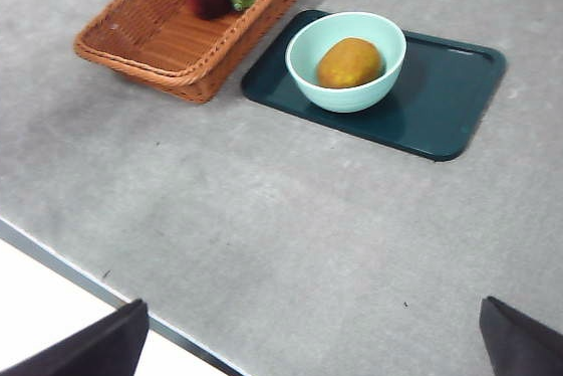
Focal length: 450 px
> how far sideways is the yellowish fruit @ (349,62) from the tool tip
Reply in plain English.
The sideways correction needed to align the end effector with the yellowish fruit @ (349,62) is 0.036 m to the right.
> If the gripper moves 0.2 m in the direction it points, is it still short of the yellowish fruit @ (349,62), or not?
yes
> How much up-down offset separates the yellowish fruit @ (349,62) from the TCP's approach line in the tool frame? Reply in plain English.
From the hand camera's perspective, the yellowish fruit @ (349,62) is offset from the gripper centerline by 0.039 m up.
